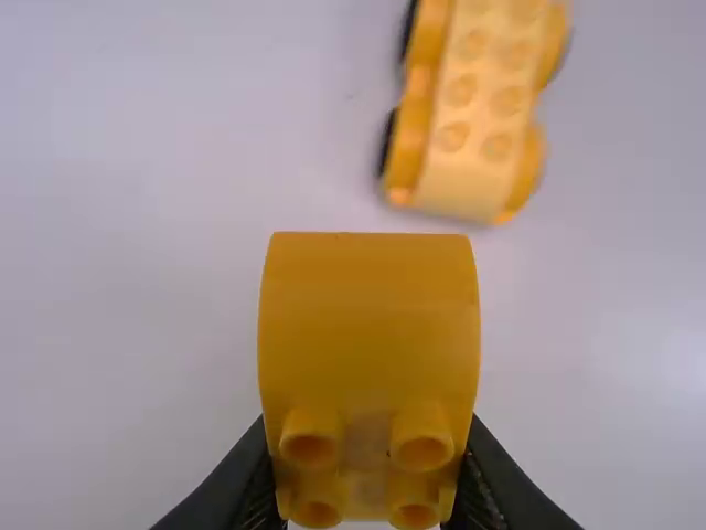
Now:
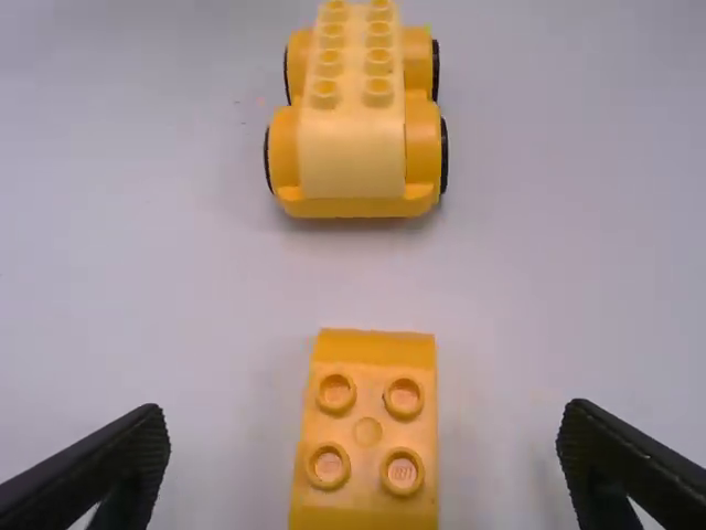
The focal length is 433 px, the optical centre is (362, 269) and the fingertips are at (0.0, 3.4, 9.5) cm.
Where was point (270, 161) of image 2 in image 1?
[389, 168]
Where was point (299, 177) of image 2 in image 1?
[414, 191]
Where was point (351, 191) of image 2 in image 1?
[451, 211]
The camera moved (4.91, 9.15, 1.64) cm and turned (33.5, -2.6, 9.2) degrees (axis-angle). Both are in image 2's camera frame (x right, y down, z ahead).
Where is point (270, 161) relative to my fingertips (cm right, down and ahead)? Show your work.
Match in image 1: (389, 168)
Lens distortion: small
With the camera's turn undone = (389, 168) rotated by (-33.5, 2.6, -9.2) degrees = (415, 424)
Parallax in y = 424 − 161 = 263 px
Pixels from centre = 424 − 269 = 155 px
Depth = (focal length × move down − pixels from centre × move ahead) ÷ parallax = (433 × 9.15 − 155 × 1.64) ÷ 263 = (3961.95 − 254.2) ÷ 263 = 3707.75 ÷ 263 = 14.1 cm
Right of the camera = (x − centre x) × depth ÷ focal length = (270 − 362) × 14.1 ÷ 433 = -3.0 cm
Down from the camera = (y − centre y) × depth ÷ focal length = (161 − 269) × 14.1 ÷ 433 = -3.5 cm
From the fingertips = (right, down, depth) − fingertips = (-3.0, -3.5, 14.1) − (0.0, 3.4, 9.5) = (-3.0, -6.9, 4.6) cm
Would closing now pinch that exact spot? no
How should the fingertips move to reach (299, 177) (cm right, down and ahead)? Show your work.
Match in image 1: (414, 191)
Lens distortion: small
With the camera's turn undone = (414, 191) rotated by (-33.5, 2.6, -9.2) degrees = (446, 444)
Parallax in y = 444 − 177 = 267 px
Pixels from centre = 444 − 269 = 175 px
Depth = (focal length × move down − pixels from centre × move ahead) ÷ parallax = (433 × 9.15 − 175 × 1.64) ÷ 267 = (3961.95 − 287) ÷ 267 = 3674.95 ÷ 267 = 13.8 cm
Right of the camera = (x − centre x) × depth ÷ focal length = (299 − 362) × 13.8 ÷ 433 = -2.0 cm
Down from the camera = (y − centre y) × depth ÷ focal length = (177 − 269) × 13.8 ÷ 433 = -2.9 cm
From the fingertips = (right, down, depth) − fingertips = (-2.0, -2.9, 13.8) − (0.0, 3.4, 9.5) = (-2.0, -6.3, 4.3) cm
Would closing now pinch that exact spot? no
